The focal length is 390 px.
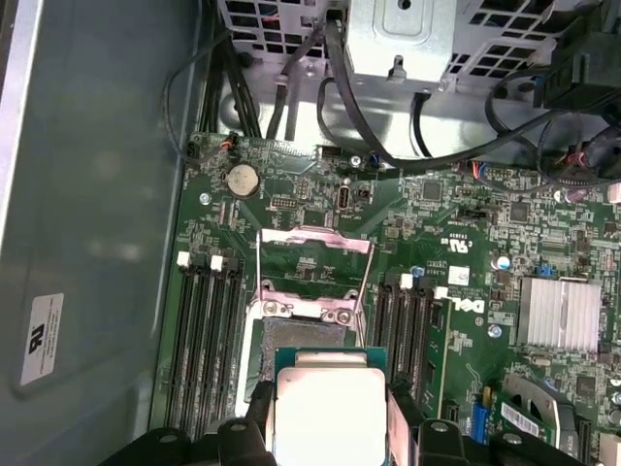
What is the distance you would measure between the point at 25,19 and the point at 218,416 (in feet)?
0.725

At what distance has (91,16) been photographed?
13.2 centimetres

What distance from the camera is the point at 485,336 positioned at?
0.245 meters

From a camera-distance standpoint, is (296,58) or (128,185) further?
(296,58)

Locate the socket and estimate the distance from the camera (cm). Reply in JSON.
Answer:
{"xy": [303, 335], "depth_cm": 24.2}

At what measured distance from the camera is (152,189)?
21.3 cm

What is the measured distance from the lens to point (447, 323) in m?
0.213

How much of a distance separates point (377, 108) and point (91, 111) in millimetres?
188

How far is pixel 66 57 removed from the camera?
120 millimetres

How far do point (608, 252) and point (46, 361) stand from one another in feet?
1.027

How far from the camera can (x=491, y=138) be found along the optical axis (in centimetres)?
26.8

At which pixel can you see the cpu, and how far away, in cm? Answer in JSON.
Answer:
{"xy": [330, 413], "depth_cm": 14.8}

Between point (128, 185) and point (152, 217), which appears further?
point (152, 217)

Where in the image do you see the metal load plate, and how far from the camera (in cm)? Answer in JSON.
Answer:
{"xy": [312, 264], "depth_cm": 24.9}

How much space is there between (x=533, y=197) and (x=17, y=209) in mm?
271

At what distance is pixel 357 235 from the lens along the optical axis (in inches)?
9.85

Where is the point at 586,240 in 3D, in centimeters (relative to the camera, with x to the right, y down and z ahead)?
(18.1, 0.1, 24.9)

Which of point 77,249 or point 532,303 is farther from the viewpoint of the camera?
point 532,303

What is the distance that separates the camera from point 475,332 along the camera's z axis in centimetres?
24.5

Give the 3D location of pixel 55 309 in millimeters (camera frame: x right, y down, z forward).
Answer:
(-93, 26, 140)
